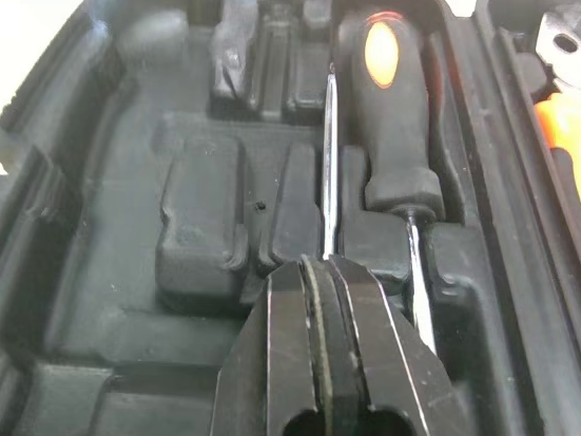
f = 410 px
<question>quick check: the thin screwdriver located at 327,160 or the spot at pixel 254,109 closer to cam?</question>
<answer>thin screwdriver located at 327,160</answer>
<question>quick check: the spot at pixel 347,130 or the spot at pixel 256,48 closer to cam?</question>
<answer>spot at pixel 347,130</answer>
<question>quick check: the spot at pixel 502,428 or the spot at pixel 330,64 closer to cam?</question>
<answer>spot at pixel 502,428</answer>
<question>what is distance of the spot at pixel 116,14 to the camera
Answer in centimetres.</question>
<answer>16.5</answer>
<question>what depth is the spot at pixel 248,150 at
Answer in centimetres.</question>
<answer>14.7</answer>
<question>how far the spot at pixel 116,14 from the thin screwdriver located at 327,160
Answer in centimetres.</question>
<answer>11.0</answer>
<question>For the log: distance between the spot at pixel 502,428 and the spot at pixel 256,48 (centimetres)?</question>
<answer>14.8</answer>
